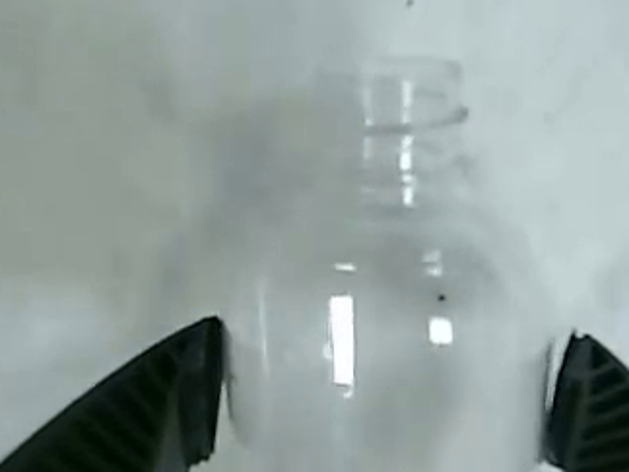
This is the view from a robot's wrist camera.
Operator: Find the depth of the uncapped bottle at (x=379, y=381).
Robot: The uncapped bottle at (x=379, y=381) sits about 0.136 metres away.
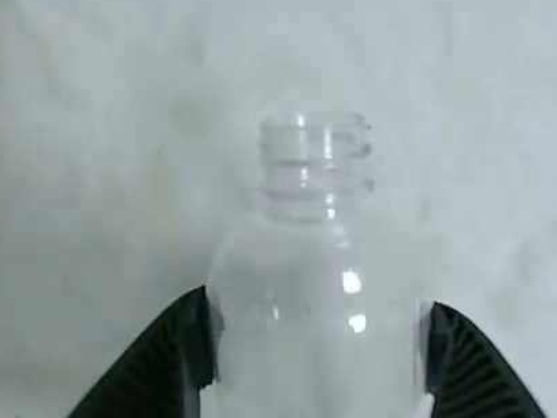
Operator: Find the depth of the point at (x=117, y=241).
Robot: The point at (x=117, y=241) sits about 0.161 metres away.
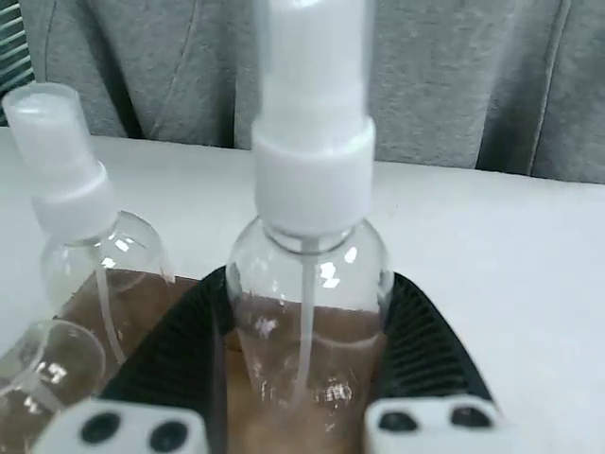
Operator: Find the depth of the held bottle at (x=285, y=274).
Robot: The held bottle at (x=285, y=274) sits about 0.107 metres away.
